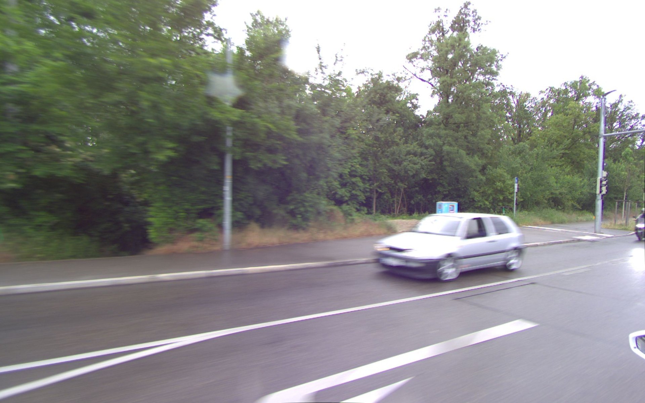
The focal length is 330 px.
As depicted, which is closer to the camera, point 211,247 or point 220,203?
point 211,247

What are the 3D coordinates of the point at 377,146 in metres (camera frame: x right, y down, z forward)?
(3.65, -3.84, 23.06)

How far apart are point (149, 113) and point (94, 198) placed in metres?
6.15

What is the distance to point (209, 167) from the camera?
401 inches

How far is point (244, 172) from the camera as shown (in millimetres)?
11096

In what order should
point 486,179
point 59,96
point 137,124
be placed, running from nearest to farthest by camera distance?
point 59,96
point 137,124
point 486,179

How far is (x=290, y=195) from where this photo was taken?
1245 centimetres

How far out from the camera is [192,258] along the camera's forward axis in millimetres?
9704

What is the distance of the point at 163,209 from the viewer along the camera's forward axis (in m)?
9.71

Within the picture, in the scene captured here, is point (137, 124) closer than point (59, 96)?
No

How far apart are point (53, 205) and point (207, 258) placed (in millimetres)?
4922

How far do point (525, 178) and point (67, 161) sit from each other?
28097 mm

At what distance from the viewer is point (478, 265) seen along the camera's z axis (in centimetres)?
750

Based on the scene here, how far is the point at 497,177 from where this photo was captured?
2550 cm

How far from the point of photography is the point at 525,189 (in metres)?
25.0

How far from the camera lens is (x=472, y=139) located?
2727cm

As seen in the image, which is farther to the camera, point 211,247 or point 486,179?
point 486,179

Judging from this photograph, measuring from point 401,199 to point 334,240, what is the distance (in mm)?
18262

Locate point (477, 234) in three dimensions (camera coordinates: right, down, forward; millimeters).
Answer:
(3434, 654, 7440)

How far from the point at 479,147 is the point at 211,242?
93.7 feet

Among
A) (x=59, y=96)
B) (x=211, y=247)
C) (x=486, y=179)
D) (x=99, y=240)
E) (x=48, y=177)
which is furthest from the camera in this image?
(x=486, y=179)

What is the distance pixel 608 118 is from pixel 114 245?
2798 inches

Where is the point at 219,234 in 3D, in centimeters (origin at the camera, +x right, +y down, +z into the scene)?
(-324, 89, 1014)
